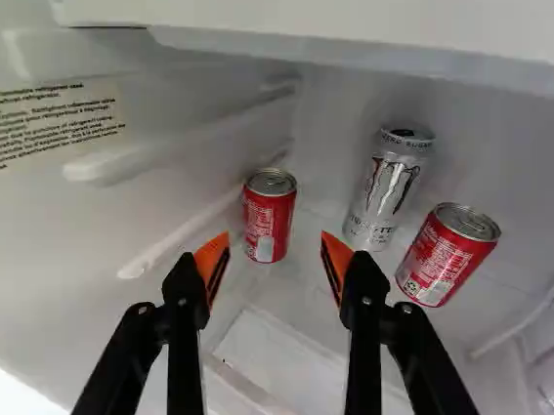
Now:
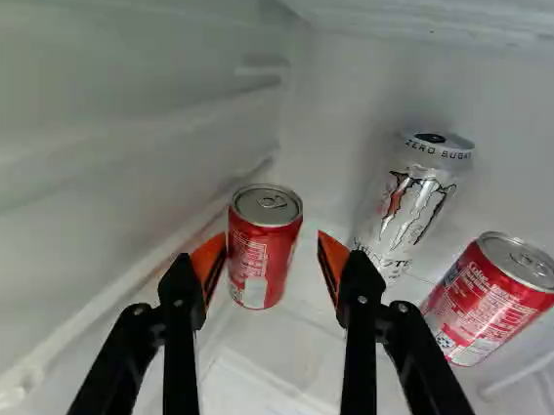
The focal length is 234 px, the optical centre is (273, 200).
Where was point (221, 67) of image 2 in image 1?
[250, 88]
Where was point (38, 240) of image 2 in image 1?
[157, 188]
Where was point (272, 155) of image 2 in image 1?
[287, 148]
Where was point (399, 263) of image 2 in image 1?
[383, 229]
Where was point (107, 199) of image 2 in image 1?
[186, 170]
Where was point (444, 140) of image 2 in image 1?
[412, 133]
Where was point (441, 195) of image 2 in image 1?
[408, 174]
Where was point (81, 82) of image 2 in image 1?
[181, 106]
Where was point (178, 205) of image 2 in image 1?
[221, 179]
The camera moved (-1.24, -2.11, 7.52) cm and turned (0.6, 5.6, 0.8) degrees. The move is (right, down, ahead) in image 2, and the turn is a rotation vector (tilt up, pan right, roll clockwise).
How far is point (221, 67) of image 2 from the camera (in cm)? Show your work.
Same point in image 1: (250, 88)
Lens distortion: small
Corrected for the turn = (250, 88) rotated by (-0.6, -5.6, -0.8) degrees = (225, 90)
Disparity in y = 90 - 67 = 23 px
Pixels from centre = 90 - 200 = -110 px
Depth = (focal length · move down - pixels from centre · move ahead) / disparity = (234 · (-2.11) - (-110) · 7.52) / 23 = (-493.74 - (-827.2)) / 23 = 333.46 / 23 = 14.5 cm
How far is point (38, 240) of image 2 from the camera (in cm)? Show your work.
Same point in image 1: (157, 188)
Lens distortion: small
Corrected for the turn = (157, 188) rotated by (-0.6, -5.6, -0.8) degrees = (127, 192)
Disparity in x = 127 - 38 = 89 px
Pixels from centre = 127 - 273 = -146 px
Depth = (focal length · move right - pixels from centre · move ahead) / disparity = (234 · (-1.24) - (-146) · 7.52) / 89 = (-290.16 - (-1097.92)) / 89 = 807.76 / 89 = 9.1 cm
